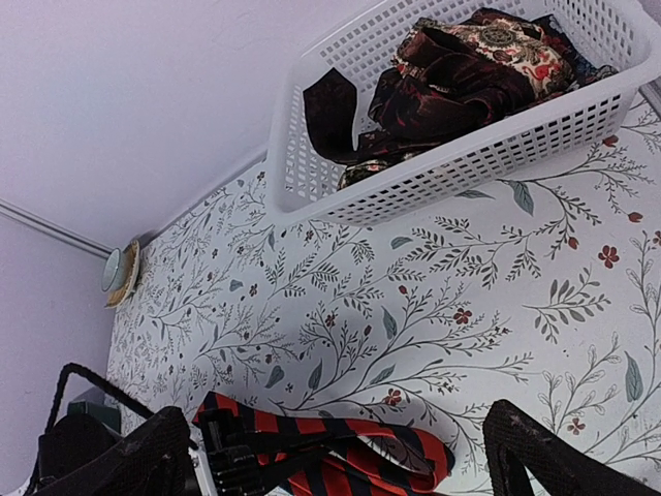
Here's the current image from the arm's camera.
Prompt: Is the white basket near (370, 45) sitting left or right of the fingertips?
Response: For the white basket near (370, 45), it's right.

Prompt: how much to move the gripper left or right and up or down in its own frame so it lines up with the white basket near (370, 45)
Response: Shift 4.6 cm to the right and 14.5 cm up.

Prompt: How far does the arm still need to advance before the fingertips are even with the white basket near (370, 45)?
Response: Estimated 38.4 cm.

